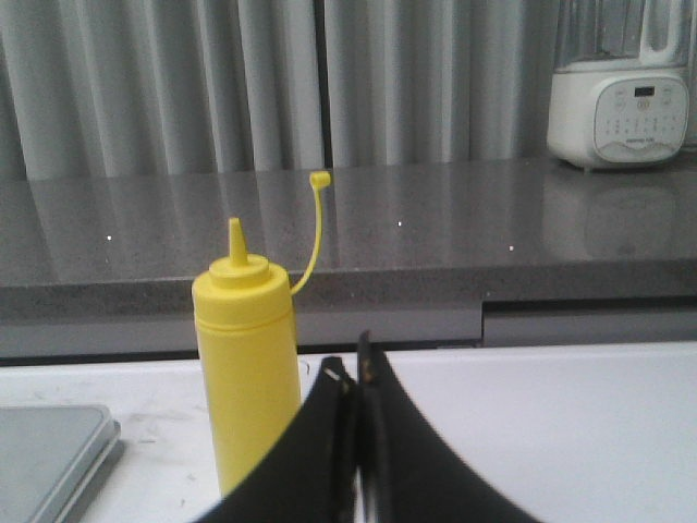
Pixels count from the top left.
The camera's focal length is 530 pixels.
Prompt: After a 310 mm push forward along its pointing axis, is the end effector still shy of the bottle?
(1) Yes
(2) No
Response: 2

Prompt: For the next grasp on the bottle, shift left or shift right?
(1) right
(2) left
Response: 2

